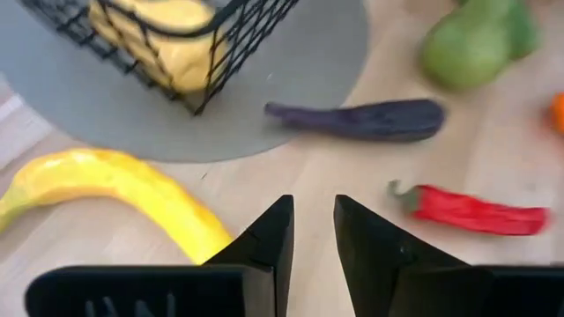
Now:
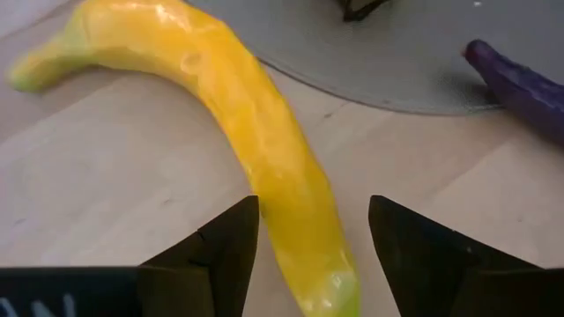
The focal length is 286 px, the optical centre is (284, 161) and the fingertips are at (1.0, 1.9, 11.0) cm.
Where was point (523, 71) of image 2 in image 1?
[299, 110]
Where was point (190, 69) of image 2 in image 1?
[108, 184]
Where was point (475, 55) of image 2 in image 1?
[271, 110]
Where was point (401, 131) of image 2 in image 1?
[252, 167]
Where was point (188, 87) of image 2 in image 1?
[107, 195]
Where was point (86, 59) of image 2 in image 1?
[30, 205]
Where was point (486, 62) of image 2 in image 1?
[278, 113]
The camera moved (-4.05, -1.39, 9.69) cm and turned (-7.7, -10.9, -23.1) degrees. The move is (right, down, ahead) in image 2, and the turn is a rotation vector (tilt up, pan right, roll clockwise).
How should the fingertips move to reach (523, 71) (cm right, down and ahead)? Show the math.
Same point in image 1: (299, 110)
Lens distortion: small
Without the rotation = (299, 110) rotated by (7.7, 10.9, 23.1) degrees = (383, 90)
Shift in x = 383 - 523 = -140 px
Pixels from centre = 383 - 284 = 99 px
Depth = (focal length · move right - pixels from centre · move ahead) / shift = (286 · (-4.05) - 99 · 9.69) / (-140) = (-1158.3 - 959.31) / (-140) = -2117.61 / (-140) = 15.1 cm
Right of the camera ≈ 12.8 cm
Down from the camera ≈ -4.8 cm
Offset = (right, down, depth) - fingertips = (12.8, -4.8, 15.1) - (1.0, 1.9, 11.0) = (11.8, -6.7, 4.1) cm
Would closing now pinch that exact spot? no
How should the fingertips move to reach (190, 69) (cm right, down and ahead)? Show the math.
Same point in image 1: (108, 184)
Lens distortion: small
Without the rotation = (108, 184) rotated by (7.7, 10.9, 23.1) degrees = (185, 91)
Shift in y = 91 - 69 = 22 px
Pixels from centre = 91 - 161 = -70 px
Depth = (focal length · move down - pixels from centre · move ahead) / shift = (286 · (-1.39) - (-70) · 9.69) / 22 = (-397.54 - (-678.3)) / 22 = 280.76 / 22 = 12.8 cm
Right of the camera = (x - centre x) · depth / focal length = (190 - 284) · 12.8 / 286 = -4.2 cm
Down from the camera = (y - centre y) · depth / focal length = (69 - 161) · 12.8 / 286 = -4.1 cm
Offset = (right, down, depth) - fingertips = (-4.2, -4.1, 12.8) - (1.0, 1.9, 11.0) = (-5.2, -6.0, 1.8) cm
Would closing now pinch that exact spot? no
